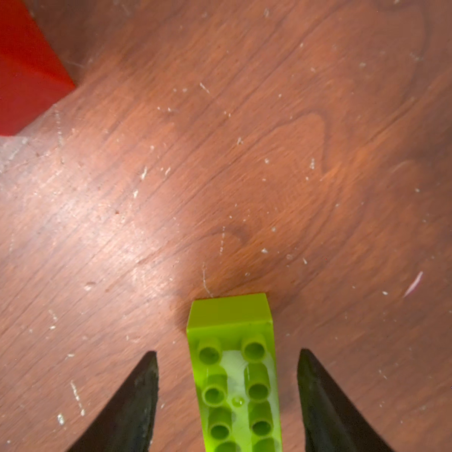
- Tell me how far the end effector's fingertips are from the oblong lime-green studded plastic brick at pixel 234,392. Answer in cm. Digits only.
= 0.8
